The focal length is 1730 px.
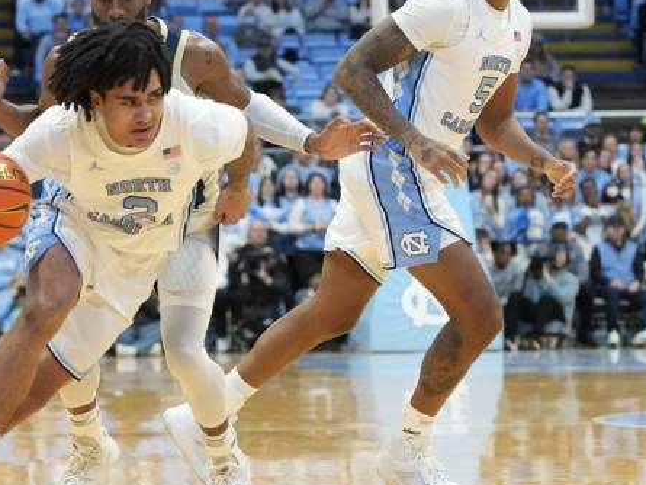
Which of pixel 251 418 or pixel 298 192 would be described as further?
pixel 298 192

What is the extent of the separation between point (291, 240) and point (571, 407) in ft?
25.5

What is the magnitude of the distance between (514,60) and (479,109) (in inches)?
9.9

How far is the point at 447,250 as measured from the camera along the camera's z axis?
6971 mm

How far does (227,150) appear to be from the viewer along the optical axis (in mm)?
5984

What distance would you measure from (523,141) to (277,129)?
1.31 m

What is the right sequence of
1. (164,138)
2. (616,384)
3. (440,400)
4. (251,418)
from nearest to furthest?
(164,138) < (440,400) < (251,418) < (616,384)

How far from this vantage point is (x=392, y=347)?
1679 cm

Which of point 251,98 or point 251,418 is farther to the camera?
point 251,418

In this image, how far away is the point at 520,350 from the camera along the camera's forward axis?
57.5ft

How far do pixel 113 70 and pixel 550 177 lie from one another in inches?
94.2

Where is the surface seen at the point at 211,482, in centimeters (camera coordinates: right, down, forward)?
(-41, 89, 638)

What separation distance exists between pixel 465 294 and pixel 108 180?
1.73 meters

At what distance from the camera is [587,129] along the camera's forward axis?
783 inches

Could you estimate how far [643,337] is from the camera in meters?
18.2

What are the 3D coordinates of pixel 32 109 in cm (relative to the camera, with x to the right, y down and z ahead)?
(-111, -51, 655)

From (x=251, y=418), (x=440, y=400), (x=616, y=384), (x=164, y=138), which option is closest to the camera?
(x=164, y=138)

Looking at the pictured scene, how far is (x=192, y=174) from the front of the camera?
19.6 ft

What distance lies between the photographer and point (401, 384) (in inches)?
503

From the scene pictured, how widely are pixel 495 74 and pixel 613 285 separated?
1151 centimetres

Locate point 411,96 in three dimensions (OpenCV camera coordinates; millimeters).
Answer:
(366, -604, 7164)

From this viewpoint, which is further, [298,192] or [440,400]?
[298,192]

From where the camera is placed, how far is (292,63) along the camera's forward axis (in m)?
22.0
